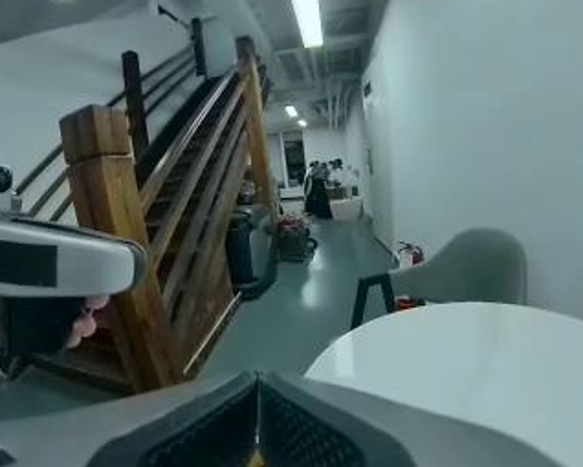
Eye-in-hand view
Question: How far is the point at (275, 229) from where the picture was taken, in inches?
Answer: 104.1 inches

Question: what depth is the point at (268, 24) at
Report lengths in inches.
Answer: 100.4 inches

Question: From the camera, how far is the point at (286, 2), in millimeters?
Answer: 2186 millimeters

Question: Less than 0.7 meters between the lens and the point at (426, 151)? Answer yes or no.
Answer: no

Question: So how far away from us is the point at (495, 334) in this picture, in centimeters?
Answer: 39.0 centimeters

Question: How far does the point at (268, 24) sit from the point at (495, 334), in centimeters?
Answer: 327.3 centimeters

